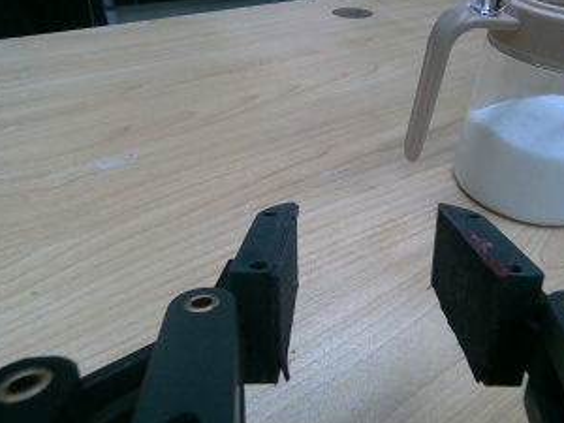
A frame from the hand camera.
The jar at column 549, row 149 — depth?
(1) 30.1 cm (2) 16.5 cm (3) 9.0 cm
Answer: 2
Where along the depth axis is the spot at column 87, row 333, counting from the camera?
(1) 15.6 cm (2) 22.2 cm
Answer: 1
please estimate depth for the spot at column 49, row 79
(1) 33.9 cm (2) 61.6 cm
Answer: 1
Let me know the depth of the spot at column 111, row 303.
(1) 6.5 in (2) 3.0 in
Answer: 1
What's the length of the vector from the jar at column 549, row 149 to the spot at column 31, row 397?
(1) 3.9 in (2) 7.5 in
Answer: 2
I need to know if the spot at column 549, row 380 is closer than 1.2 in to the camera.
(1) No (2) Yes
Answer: 1
